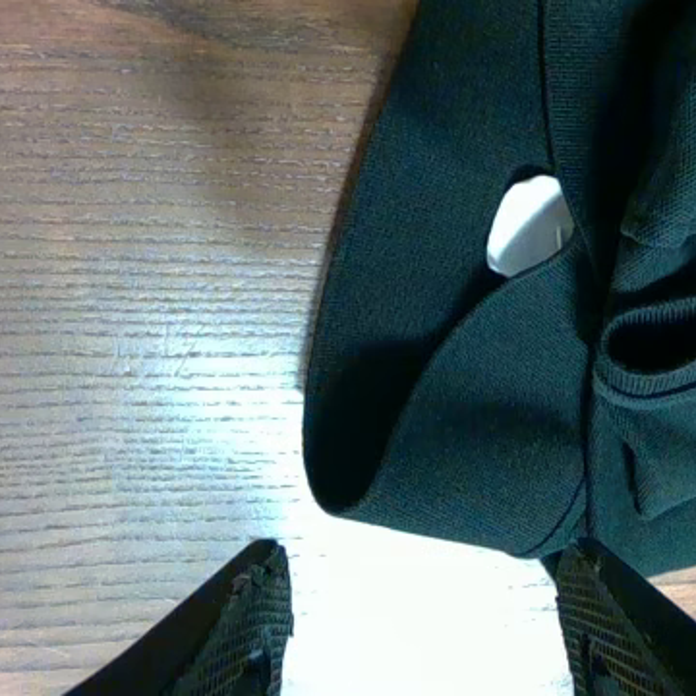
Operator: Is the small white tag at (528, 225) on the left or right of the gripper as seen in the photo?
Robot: right
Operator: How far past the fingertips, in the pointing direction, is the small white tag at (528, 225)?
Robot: about 0.092 m
